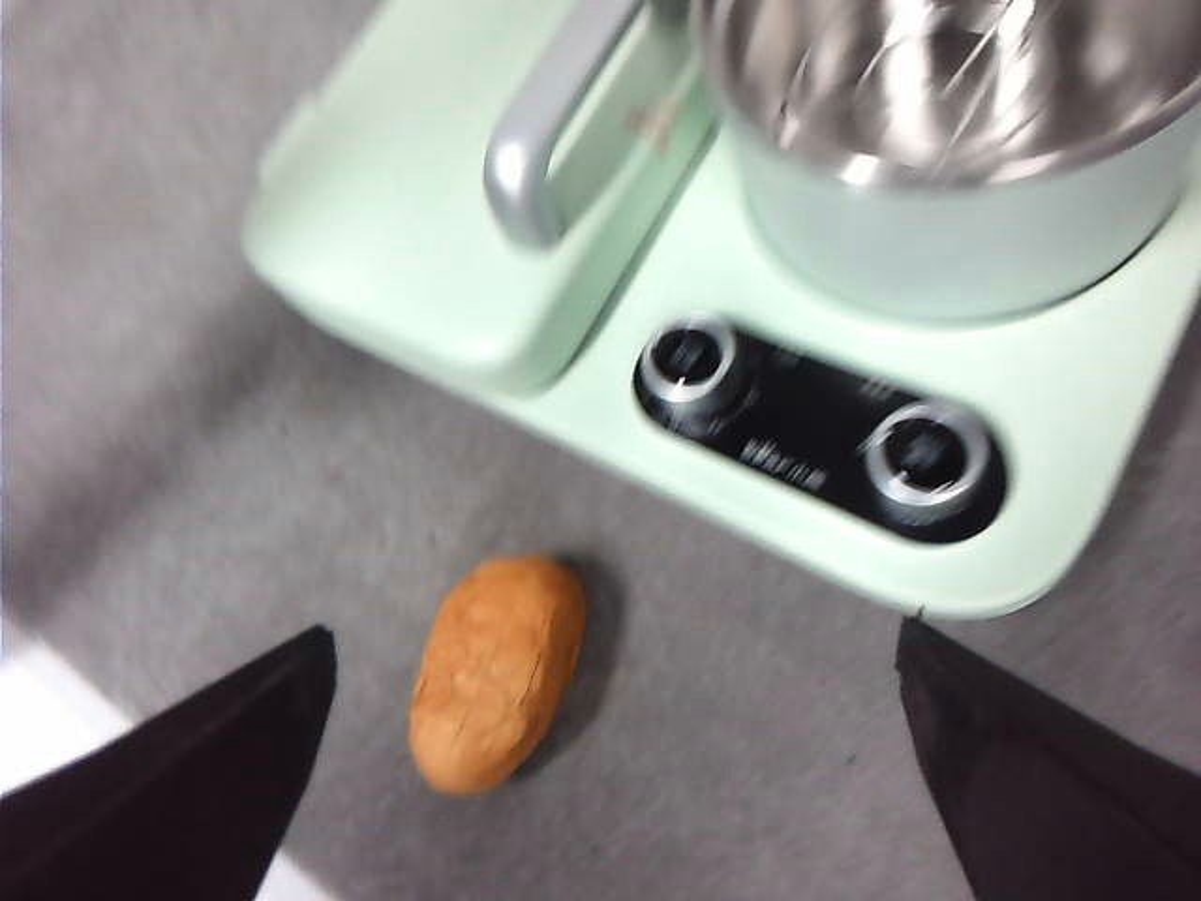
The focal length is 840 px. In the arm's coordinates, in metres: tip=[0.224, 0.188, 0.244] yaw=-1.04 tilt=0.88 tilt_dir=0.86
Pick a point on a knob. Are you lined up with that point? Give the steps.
Knob: pixel (927, 451)
Where the gripper would land, going straight down: (827, 774)
Offset right in the image ~ 0.049 m
Offset up in the image ~ 0.086 m
Image right, in the arm's axes = (cos(yaw), sin(yaw)) = (cos(-1.04), sin(-1.04)) = (0.506, -0.862)
Image up, in the arm's axes = (-sin(yaw), cos(yaw)) = (0.862, 0.506)
Move = offset right * image right + offset up * image up = 0.049 * (0.506, -0.862) + 0.086 * (0.862, 0.506) = (0.099, 0.001) m
Target = tip + move = (0.224, 0.188) + (0.099, 0.001) = (0.323, 0.189) m
Length of the move = sqrt(0.099**2 + 0.001**2) = 0.099 m
Lined up (within 0.02 m)? 0.099 >= 0.02, so no
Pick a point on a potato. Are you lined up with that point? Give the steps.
Potato: pixel (501, 646)
Where the gripper would land, going straight down: (827, 774)
Offset right in the image ~ -0.106 m
Offset up in the image ~ 0.041 m
Image right, in the arm's axes = (cos(yaw), sin(yaw)) = (cos(-1.04), sin(-1.04)) = (0.506, -0.862)
Image up, in the arm's axes = (-sin(yaw), cos(yaw)) = (0.862, 0.506)
Move = offset right * image right + offset up * image up = -0.106 * (0.506, -0.862) + 0.041 * (0.862, 0.506) = (-0.018, 0.112) m
Target = tip + move = (0.224, 0.188) + (-0.018, 0.112) = (0.206, 0.300) m
Length of the move = sqrt((-0.018)**2 + 0.112**2) = 0.113 m
Lined up (within 0.02 m)? 0.113 >= 0.02, so no
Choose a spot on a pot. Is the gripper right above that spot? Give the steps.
Pot: pixel (982, 214)
Where the gripper would land, going straight down: (827, 774)
Offset right in the image ~ 0.071 m
Offset up in the image ~ 0.131 m
Image right, in the arm's axes = (cos(yaw), sin(yaw)) = (cos(-1.04), sin(-1.04)) = (0.506, -0.862)
Image up, in the arm's axes = (-sin(yaw), cos(yaw)) = (0.862, 0.506)
Move = offset right * image right + offset up * image up = 0.071 * (0.506, -0.862) + 0.131 * (0.862, 0.506) = (0.149, 0.005) m
Target = tip + move = (0.224, 0.188) + (0.149, 0.005) = (0.373, 0.193) m
Length of the move = sqrt(0.149**2 + 0.005**2) = 0.149 m
Lined up (within 0.02 m)? 0.149 >= 0.02, so no
